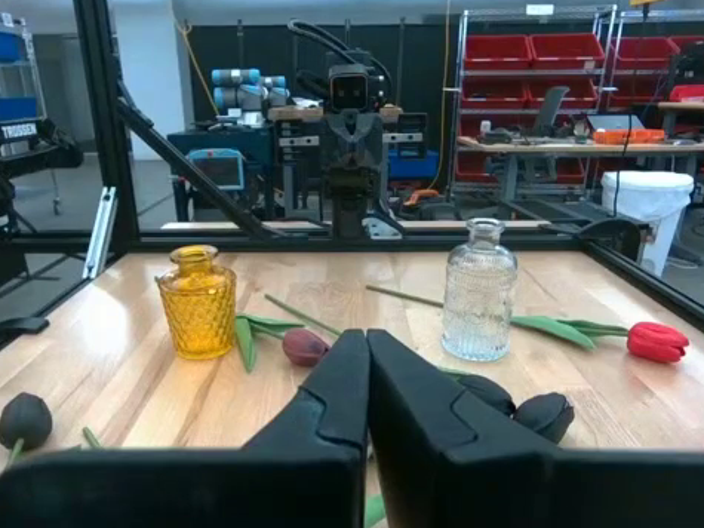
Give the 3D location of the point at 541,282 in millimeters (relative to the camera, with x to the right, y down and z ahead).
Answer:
(245, 24, 638)

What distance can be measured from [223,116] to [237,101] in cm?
18.0

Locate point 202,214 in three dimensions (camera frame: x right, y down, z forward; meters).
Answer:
(-0.915, -0.302, 2.867)

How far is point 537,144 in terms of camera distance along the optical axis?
9.866 ft

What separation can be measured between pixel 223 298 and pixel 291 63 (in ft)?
13.698

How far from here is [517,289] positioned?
0.616 meters

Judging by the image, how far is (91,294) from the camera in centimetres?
58.8

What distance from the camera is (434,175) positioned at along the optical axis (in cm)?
388.8

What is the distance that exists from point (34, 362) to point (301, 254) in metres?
0.394

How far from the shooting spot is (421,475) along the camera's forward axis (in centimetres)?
6.7

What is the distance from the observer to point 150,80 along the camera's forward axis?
461.8 centimetres

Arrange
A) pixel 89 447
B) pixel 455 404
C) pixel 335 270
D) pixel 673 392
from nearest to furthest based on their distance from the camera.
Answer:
pixel 455 404 < pixel 89 447 < pixel 673 392 < pixel 335 270

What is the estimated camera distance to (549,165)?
3.623 meters

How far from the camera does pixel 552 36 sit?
388.3cm

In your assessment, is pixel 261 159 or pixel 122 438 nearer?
pixel 122 438

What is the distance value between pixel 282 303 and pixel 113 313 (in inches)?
7.72

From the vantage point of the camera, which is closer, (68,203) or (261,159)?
(261,159)

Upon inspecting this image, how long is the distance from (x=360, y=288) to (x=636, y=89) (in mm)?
4276

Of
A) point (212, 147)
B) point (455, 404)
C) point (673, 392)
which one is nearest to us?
point (455, 404)

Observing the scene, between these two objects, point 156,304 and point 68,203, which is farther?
point 68,203

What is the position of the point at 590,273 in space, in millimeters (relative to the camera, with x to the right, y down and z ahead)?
(322, 13, 668)

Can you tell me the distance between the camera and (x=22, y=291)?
8.750 ft

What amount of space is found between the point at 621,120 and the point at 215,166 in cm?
254.7
